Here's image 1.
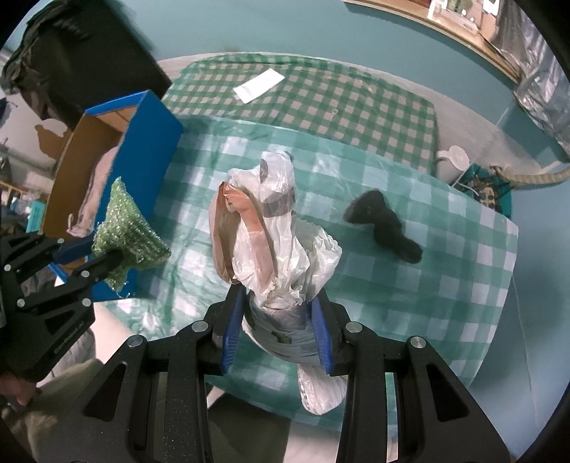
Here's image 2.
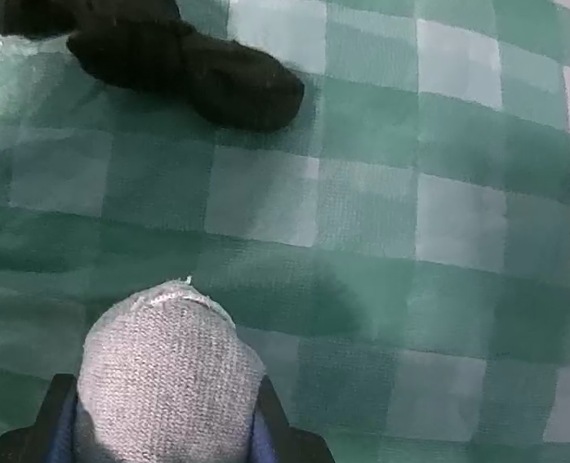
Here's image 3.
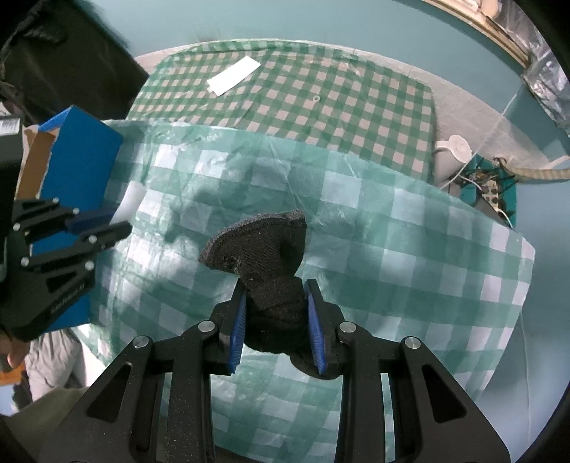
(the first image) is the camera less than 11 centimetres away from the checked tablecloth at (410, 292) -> no
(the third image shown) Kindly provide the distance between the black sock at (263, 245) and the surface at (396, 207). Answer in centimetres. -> Roughly 14.9 centimetres in a straight line.
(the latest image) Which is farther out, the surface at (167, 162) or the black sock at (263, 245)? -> The surface at (167, 162) is further.
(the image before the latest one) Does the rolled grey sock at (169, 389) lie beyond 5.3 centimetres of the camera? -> yes
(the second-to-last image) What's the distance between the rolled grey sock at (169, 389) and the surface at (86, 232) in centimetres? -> It's about 8.6 centimetres.
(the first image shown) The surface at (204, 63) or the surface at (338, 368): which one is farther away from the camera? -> My answer is the surface at (204, 63).
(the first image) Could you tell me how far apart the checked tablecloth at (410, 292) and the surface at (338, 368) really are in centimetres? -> Close to 23.4 centimetres.
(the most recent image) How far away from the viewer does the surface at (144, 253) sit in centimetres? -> Close to 22.7 centimetres.
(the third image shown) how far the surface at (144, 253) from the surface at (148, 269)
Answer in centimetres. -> My estimate is 2.0 centimetres.
